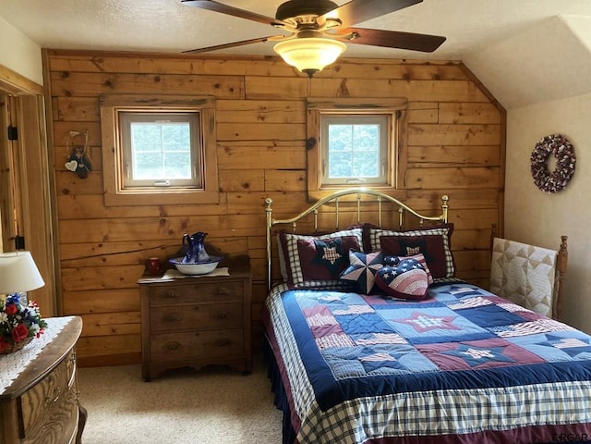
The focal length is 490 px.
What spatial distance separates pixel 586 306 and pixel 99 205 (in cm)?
339

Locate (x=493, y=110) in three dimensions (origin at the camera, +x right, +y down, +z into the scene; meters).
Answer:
(1.58, -0.89, 3.92)

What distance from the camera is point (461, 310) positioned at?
9.32 ft

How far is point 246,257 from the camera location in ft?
12.1

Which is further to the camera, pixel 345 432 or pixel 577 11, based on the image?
pixel 577 11

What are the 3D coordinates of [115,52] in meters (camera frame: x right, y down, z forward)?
(-1.25, -1.18, 3.42)

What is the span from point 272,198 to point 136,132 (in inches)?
44.0

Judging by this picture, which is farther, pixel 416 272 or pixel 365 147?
pixel 365 147

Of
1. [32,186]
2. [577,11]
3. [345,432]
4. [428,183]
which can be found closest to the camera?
[345,432]

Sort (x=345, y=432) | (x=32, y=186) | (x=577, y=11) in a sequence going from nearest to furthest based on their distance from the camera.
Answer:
1. (x=345, y=432)
2. (x=577, y=11)
3. (x=32, y=186)

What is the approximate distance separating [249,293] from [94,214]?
4.12 ft

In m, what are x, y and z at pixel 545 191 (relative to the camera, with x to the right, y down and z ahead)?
(1.78, -0.21, 3.50)

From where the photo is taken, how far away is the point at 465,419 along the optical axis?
1859 mm

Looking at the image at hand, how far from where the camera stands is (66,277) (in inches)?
138

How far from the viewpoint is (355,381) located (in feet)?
6.25

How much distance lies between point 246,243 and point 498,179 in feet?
6.89

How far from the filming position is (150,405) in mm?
3008

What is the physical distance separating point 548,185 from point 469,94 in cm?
96

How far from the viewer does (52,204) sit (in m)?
3.41

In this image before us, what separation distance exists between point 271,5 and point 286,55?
54 cm

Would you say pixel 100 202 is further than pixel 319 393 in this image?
Yes

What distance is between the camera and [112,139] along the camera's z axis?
136 inches

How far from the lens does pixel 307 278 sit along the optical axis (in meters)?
3.33
